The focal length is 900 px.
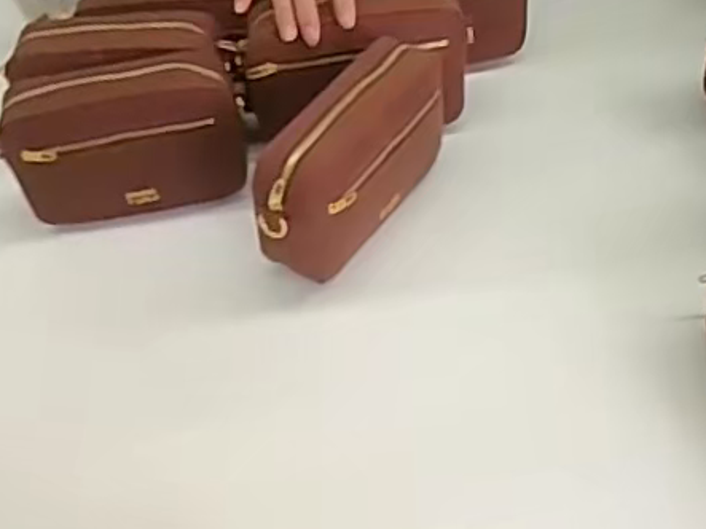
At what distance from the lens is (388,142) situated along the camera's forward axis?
0.672m

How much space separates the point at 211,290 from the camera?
2.589 feet

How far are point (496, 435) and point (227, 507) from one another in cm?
23.3

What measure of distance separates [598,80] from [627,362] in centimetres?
26.1

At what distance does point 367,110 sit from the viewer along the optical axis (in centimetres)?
64.6

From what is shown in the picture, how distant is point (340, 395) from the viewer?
78.5 centimetres

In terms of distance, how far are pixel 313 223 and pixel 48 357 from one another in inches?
10.48

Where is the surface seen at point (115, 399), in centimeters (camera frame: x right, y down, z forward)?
(-20.1, 11.4, 75.4)

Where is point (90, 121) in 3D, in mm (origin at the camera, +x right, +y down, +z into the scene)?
(-208, -113, 704)

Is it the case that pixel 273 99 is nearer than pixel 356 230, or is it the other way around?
pixel 356 230

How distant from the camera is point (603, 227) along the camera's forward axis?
2.409 feet

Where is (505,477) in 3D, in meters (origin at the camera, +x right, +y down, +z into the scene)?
(0.123, 0.171, 0.726)

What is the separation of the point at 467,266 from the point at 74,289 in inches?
13.27

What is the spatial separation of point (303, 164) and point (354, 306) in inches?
7.94

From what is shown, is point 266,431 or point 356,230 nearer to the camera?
point 356,230

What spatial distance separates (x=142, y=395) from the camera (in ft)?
2.505

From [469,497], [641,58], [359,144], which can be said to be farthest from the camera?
[641,58]

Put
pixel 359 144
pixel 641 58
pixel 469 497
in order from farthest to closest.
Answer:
pixel 641 58, pixel 469 497, pixel 359 144

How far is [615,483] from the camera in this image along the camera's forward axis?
2.222 feet

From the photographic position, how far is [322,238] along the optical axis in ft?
2.143

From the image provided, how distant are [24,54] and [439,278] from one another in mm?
405

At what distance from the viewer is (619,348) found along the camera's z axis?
704mm
